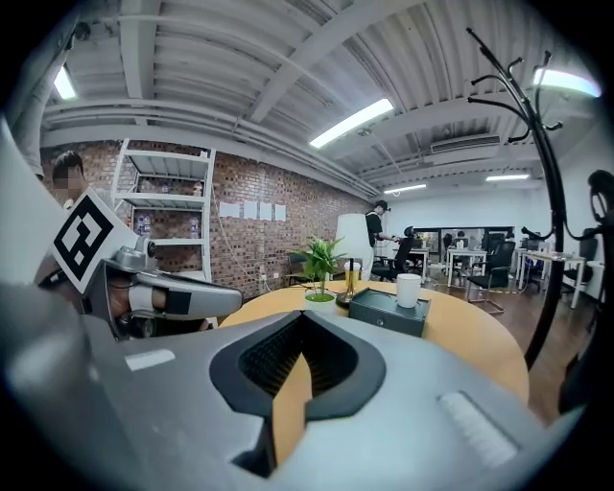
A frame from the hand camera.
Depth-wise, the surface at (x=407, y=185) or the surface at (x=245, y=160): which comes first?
the surface at (x=245, y=160)

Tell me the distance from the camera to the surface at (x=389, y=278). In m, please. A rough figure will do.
2.0 meters

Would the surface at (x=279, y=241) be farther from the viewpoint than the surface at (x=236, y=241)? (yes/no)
yes

